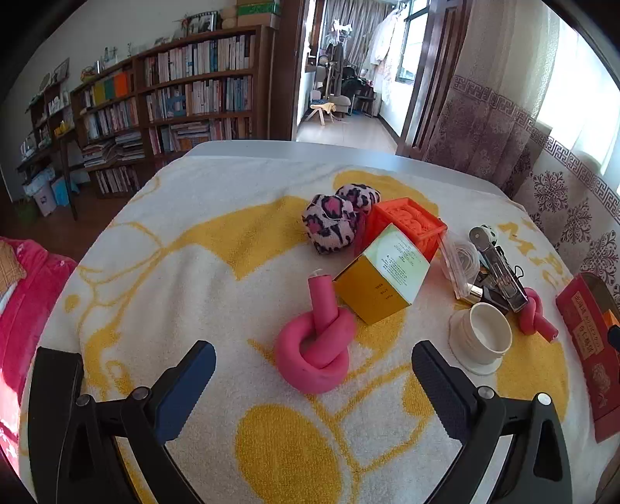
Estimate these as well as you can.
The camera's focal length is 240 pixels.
Query: How far off is the spot at (264, 157) from whoever took this picture (inches)? Roughly is fine. Answer in a sentence.
Result: The camera is 15in from the spot at (264, 157).
Query: How far off is the spot at (324, 341) from whoever took this picture (inches)? Roughly is fine. Answer in a sentence.
Result: The camera is 5in from the spot at (324, 341).
Query: How far off is the spot at (445, 252) from whoever took this picture (inches)? Roughly is fine. Answer in a sentence.
Result: The camera is 7in from the spot at (445, 252).
Query: How far off is the spot at (233, 461) from whoever took this picture (inches)? Roughly is fine. Answer in a sentence.
Result: The camera is 4in from the spot at (233, 461).
Query: How far off is the spot at (146, 405) from whoever took this picture (inches)? Roughly is fine. Answer in a sentence.
Result: The camera is 2in from the spot at (146, 405).
Query: How far off is the spot at (425, 291) from whoever took this picture (inches)? Roughly is fine. Answer in a sentence.
Result: The camera is 8in from the spot at (425, 291).
Query: Tell me how far into the scene the spot at (181, 448) sits, measured from the camera. [inches] Roughly is fine. Answer in a sentence.
Result: It's about 4in away.
Query: Length of the straight line joining the spot at (324, 341) and the spot at (425, 291) (inches)? Roughly is fine. Tell me briefly.
Result: Roughly 5in.
